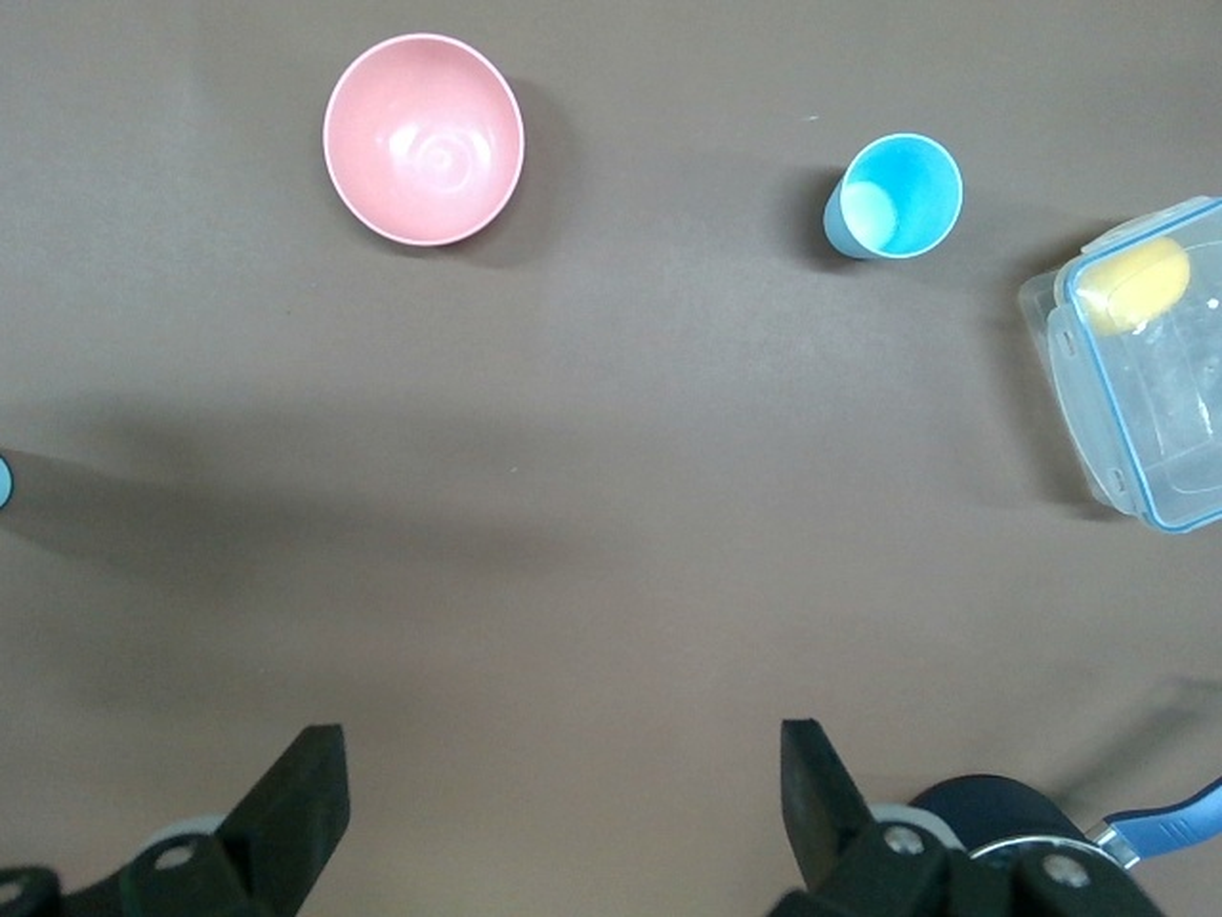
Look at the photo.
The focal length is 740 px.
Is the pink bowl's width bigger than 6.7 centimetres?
Yes.
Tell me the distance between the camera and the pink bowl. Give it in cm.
53.1 centimetres.
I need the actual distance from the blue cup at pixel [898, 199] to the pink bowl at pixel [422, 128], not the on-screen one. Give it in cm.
34.8 centimetres.
